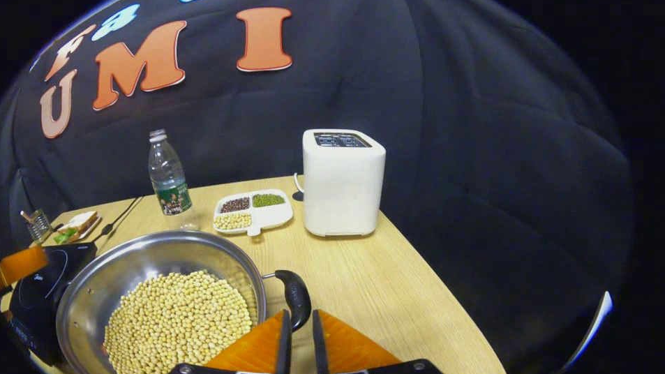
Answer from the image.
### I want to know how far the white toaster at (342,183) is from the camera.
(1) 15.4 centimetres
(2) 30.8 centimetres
2

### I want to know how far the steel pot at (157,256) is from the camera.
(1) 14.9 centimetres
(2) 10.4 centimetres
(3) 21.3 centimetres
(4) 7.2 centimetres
3

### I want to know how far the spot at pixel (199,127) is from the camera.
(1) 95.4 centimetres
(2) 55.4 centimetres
2

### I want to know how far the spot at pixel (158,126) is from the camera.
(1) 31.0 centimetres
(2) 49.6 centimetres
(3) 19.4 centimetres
2

